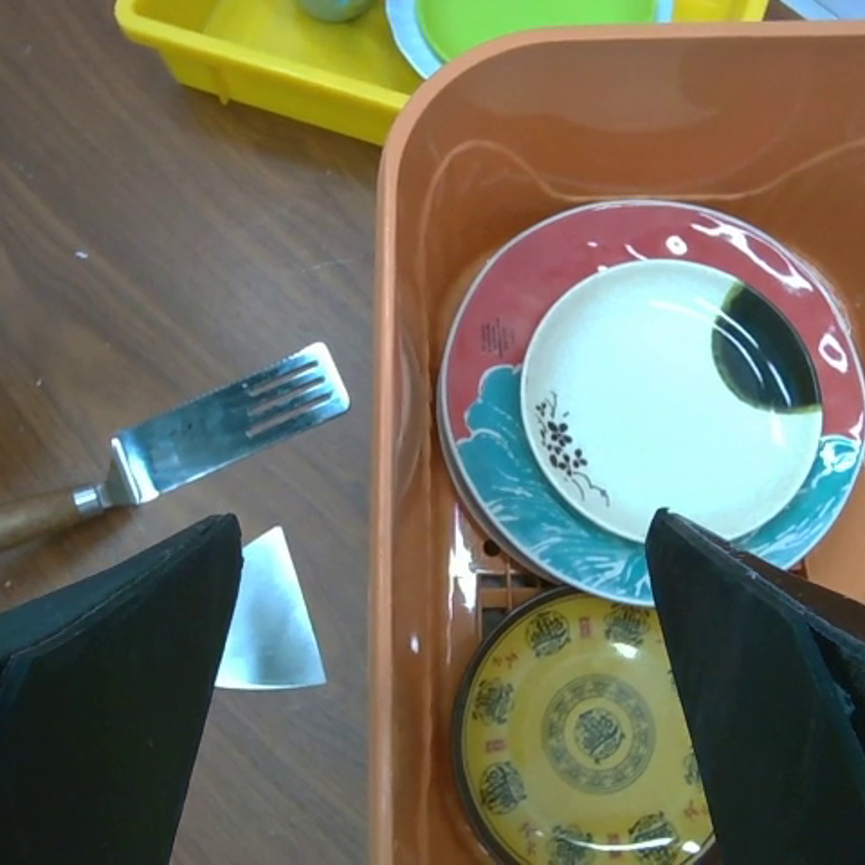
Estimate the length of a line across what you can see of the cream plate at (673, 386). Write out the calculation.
True size ≈ 15.0 cm
Opposite edges: (521, 402), (818, 396)
Size in the image = √((818 - 521)² + (402 - 396)²) = 297 px
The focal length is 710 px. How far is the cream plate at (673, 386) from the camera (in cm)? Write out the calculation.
Distance = focal length × true size / size in the image = 710 × 15.0 / 297 = 35.9 cm
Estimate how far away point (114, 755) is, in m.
0.093
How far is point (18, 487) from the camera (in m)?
0.417
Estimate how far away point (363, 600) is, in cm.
39.6
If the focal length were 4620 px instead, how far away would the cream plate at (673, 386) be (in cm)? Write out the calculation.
Distance = focal length × true size / size in the image = 4620 × 15.0 / 297 = 233.3 cm
